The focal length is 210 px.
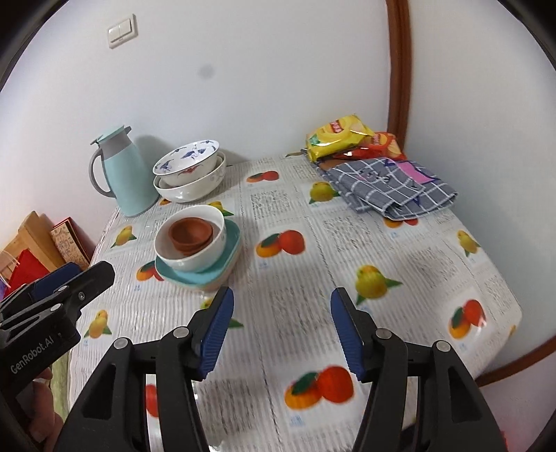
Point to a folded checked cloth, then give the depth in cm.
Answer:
(389, 187), 41.1 cm

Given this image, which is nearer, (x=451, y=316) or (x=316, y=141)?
(x=451, y=316)

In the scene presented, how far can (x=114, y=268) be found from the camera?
14.16 inches

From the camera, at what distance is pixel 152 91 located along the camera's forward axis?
0.398 m

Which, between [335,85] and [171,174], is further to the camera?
[335,85]

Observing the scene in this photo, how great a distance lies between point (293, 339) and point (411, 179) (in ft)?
1.381

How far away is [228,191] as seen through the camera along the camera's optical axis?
496 millimetres

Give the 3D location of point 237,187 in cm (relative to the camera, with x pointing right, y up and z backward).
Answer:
(-10.9, 12.2, -50.4)

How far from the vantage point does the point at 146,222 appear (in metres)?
0.450

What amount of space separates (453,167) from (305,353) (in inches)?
24.42

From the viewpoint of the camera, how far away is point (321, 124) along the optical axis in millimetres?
598

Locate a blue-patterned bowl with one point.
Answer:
[187,161]

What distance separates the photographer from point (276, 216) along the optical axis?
0.419 meters

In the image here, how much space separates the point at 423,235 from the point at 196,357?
415mm

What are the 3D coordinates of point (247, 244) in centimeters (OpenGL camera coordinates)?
(-6.1, -1.3, -37.5)

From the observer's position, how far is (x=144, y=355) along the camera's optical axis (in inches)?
2.51

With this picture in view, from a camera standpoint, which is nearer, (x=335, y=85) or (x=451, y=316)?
(x=451, y=316)

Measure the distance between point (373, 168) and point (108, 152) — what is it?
632mm

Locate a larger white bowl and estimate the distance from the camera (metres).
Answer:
[194,189], 0.434 metres

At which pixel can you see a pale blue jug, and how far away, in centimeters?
(121, 172), 40.0 centimeters

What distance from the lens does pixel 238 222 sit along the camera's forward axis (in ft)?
1.379
